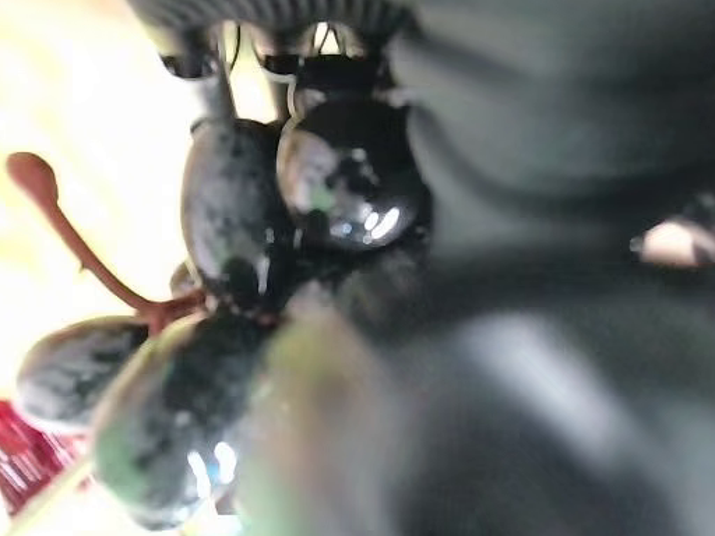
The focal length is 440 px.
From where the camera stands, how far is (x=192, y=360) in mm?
85

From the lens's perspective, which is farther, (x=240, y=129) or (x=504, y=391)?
(x=240, y=129)

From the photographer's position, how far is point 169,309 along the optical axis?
4.29 inches

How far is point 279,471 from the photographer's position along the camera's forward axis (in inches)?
2.39

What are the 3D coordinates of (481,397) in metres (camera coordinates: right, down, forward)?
(0.015, 0.016, 0.052)

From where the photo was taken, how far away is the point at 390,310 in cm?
6.2

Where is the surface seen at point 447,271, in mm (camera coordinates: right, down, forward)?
(13, 1, 61)

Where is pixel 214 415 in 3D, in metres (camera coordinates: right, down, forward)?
(-0.028, 0.029, 0.083)

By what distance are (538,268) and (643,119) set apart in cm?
1.9

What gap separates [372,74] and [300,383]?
0.070 m

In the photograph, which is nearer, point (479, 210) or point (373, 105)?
point (479, 210)

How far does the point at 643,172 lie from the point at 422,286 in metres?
0.029

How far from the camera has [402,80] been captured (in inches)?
2.53

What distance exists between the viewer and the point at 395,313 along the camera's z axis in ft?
0.201

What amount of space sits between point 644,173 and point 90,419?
0.379ft

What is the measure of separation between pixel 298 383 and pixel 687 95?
59mm

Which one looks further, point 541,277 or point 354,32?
point 354,32

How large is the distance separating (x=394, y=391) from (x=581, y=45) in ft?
0.140

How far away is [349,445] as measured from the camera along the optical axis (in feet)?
0.183

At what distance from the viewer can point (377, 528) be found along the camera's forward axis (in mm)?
49

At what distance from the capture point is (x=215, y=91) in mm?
103
